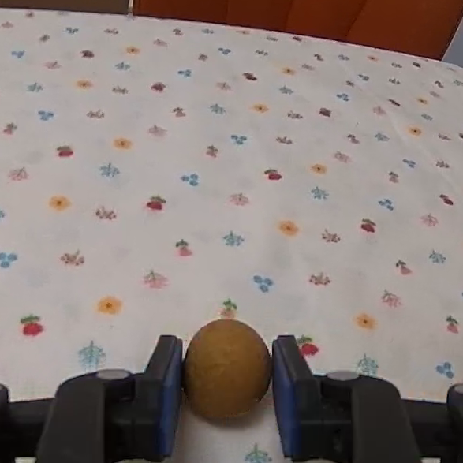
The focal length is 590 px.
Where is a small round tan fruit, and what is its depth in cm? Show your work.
Pixel: (226, 358)
Opposite edges: (227, 319), (227, 418)
Size in the image = 418 - 319 = 99 px
Physical size ≈ 2.7 cm
Distance from the camera = focal length × physical size / size in the image = 590 × 2.7 / 99 = 16.1 cm
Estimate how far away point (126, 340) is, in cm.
17.6
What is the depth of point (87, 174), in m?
0.228
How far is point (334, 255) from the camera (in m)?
0.226
